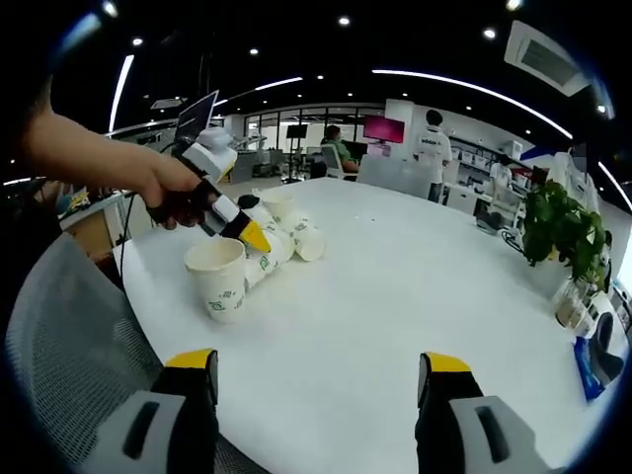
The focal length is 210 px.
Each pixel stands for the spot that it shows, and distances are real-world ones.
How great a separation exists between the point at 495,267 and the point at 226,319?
24.21 inches

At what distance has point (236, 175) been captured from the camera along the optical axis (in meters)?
4.441

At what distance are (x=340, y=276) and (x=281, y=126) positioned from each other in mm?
5792

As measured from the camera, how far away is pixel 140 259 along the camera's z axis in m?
0.333

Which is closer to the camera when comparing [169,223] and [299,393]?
[299,393]

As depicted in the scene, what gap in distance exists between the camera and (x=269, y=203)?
0.418 metres

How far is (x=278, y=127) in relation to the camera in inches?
188.37

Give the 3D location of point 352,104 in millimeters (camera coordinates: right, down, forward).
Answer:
(904, -3782, 4291)

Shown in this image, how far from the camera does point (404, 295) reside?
305 millimetres

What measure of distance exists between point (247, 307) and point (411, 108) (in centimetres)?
509.2

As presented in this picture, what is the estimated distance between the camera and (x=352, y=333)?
0.784 ft

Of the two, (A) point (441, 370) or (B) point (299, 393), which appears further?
(B) point (299, 393)

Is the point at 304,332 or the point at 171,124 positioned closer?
the point at 304,332

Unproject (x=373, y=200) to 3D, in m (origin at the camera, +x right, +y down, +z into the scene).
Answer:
(0.238, -0.213, 0.828)

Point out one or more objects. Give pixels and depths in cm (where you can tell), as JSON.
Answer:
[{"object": "potted plant", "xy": [568, 232]}, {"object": "upright cup", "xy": [219, 276], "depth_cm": 20.0}]

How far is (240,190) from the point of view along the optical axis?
374.2 centimetres

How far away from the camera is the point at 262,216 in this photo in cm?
37.4

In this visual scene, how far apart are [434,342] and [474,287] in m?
0.199
